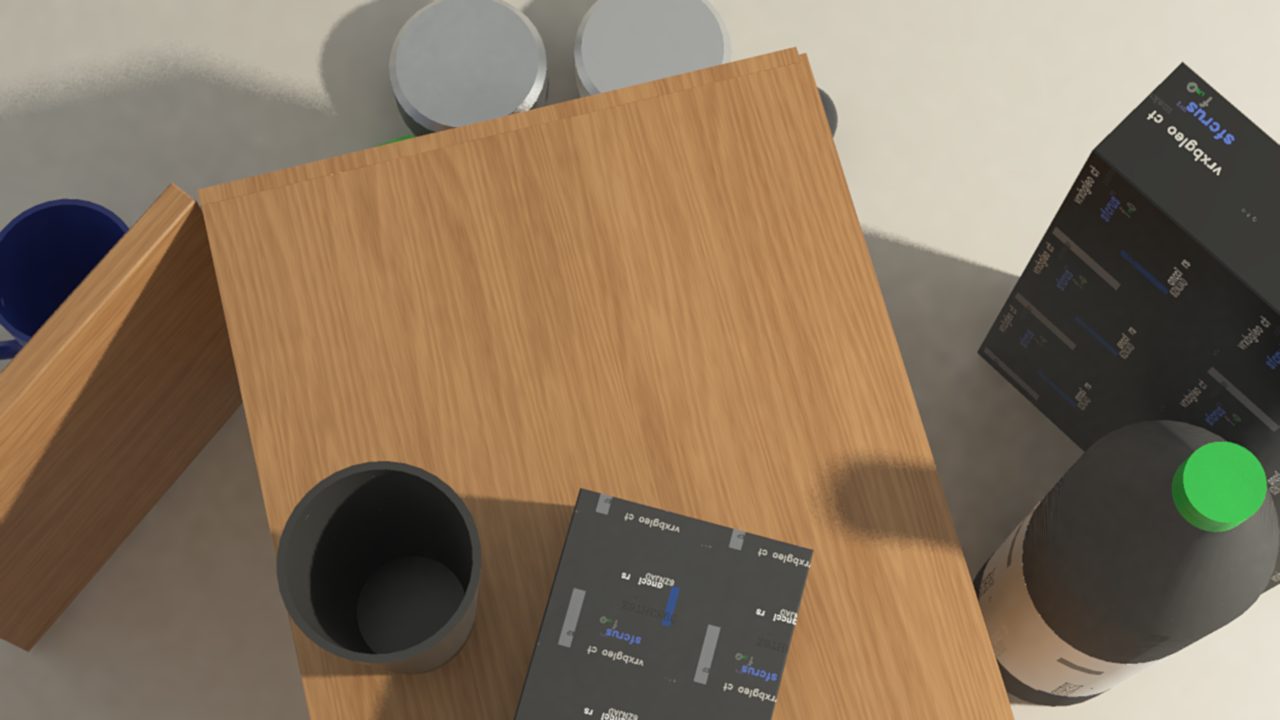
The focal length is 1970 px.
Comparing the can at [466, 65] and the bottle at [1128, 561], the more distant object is the can.
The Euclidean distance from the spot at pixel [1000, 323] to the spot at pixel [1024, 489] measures 9.5cm.
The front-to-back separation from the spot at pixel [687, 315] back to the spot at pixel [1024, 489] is 21.0cm.
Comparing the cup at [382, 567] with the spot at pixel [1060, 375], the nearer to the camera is the cup at [382, 567].
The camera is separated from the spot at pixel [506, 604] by 78.4cm.
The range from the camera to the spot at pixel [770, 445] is 80.3cm.
